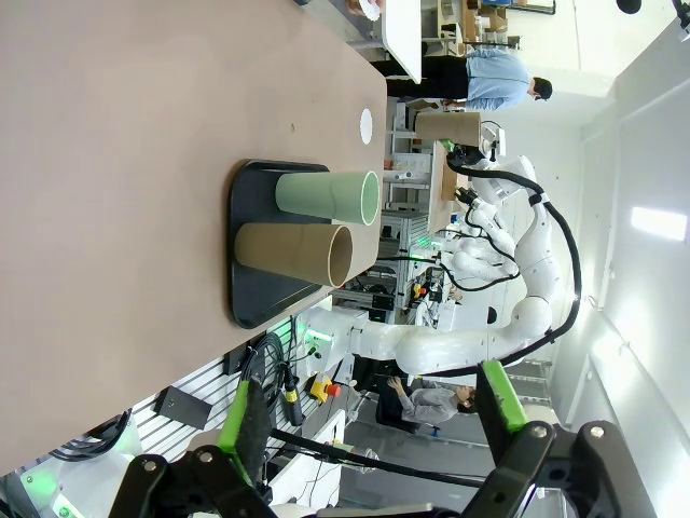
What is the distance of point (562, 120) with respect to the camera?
4284 mm

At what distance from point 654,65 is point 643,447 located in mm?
3550

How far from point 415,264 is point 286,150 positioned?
6.574 feet

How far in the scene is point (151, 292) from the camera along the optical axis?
0.421 m

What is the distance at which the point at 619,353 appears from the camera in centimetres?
316.2

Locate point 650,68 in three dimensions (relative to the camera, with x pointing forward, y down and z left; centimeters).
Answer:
(264.9, -194.5, -306.0)

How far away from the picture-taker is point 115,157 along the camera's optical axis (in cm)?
34.5

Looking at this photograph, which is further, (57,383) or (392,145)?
(392,145)

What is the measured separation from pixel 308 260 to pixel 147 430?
0.432m

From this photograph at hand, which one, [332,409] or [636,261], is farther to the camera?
[636,261]

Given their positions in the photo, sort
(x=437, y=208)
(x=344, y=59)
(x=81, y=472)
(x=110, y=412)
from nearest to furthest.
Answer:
(x=110, y=412) < (x=81, y=472) < (x=344, y=59) < (x=437, y=208)

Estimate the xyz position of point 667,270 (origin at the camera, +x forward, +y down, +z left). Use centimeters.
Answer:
(250.8, 5.8, -276.5)

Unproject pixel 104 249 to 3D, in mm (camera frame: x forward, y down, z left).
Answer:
(349, -14, 247)

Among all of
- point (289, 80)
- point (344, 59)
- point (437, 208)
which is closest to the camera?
point (289, 80)

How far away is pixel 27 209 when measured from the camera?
0.850 feet

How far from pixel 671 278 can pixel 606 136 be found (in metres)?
2.174

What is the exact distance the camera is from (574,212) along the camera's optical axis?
178.11 inches

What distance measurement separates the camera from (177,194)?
17.29 inches

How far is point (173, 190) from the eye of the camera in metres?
0.432

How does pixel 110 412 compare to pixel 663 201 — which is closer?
pixel 110 412

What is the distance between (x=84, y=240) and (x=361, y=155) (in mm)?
788

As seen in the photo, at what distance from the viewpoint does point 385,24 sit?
109.6cm

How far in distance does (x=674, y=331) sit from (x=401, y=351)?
9.290ft
